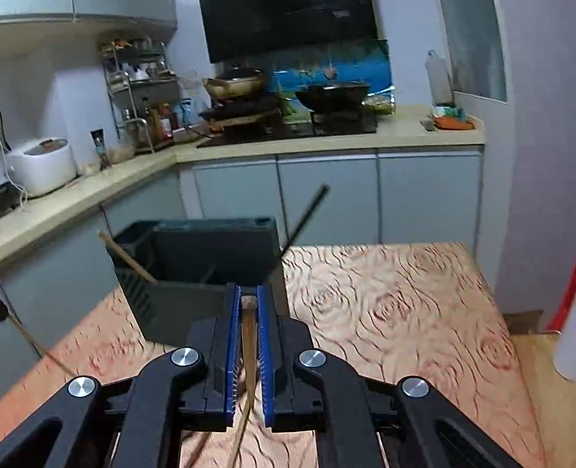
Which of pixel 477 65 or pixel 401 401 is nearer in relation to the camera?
pixel 401 401

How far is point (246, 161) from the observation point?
4.032 feet

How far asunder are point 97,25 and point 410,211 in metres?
1.513

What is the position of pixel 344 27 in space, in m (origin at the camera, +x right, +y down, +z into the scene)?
(0.286, -0.931, 1.280)

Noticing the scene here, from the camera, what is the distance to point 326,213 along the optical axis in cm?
123.8

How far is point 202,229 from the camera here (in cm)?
37.5

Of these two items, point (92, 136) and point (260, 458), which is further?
point (92, 136)

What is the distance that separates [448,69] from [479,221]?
0.752 m

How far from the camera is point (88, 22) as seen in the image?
97.8cm

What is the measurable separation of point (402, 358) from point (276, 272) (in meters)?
0.188

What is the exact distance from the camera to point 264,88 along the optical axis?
4.540 feet

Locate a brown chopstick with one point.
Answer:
(246, 361)

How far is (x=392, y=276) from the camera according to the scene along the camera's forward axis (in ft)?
1.711

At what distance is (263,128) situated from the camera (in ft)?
4.643

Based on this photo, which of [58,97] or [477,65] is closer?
[477,65]

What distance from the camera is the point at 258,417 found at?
1.033 ft

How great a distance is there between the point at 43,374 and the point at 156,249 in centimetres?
27.8

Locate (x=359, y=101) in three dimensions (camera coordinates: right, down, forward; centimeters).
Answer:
(30.6, -53.5, 125.9)
